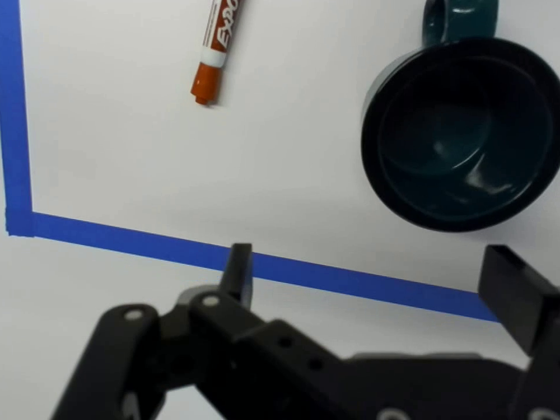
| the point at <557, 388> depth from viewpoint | 0.076 metres |
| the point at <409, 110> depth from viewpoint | 0.286 metres |
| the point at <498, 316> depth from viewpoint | 0.147 metres |
